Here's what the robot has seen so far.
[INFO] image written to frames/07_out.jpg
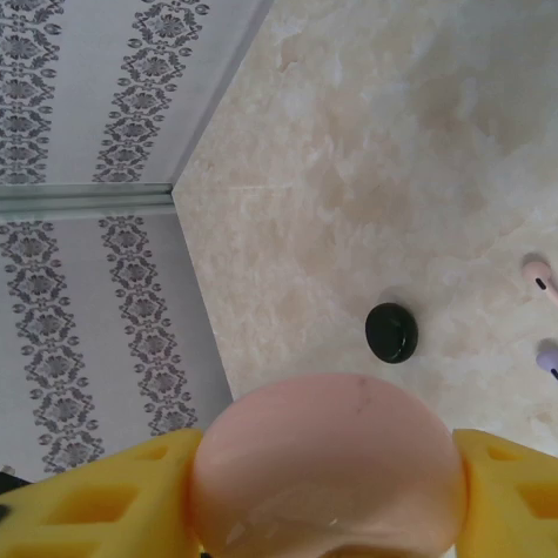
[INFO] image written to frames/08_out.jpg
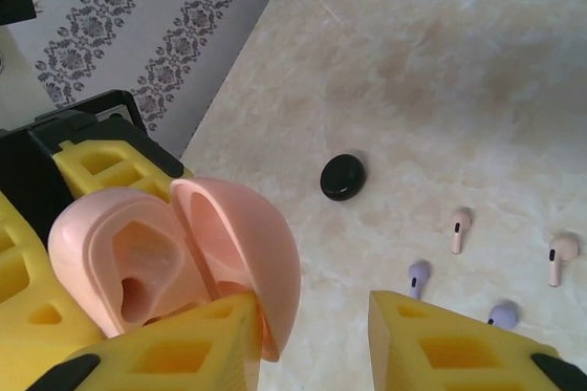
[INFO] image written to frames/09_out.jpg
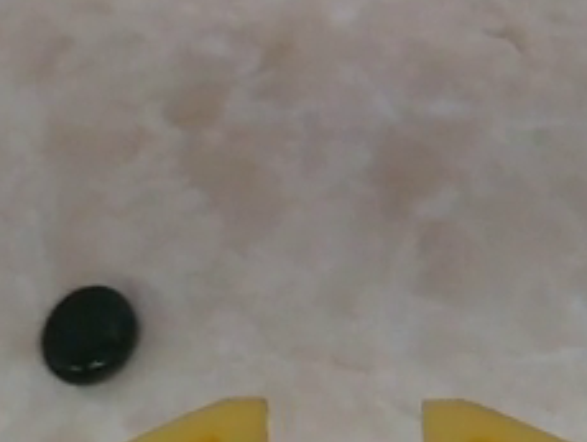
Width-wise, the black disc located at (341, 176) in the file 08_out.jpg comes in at 4.8 cm.
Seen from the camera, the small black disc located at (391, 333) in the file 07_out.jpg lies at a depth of 36.3 cm.
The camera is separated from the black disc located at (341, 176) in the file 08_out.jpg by 40.8 cm.
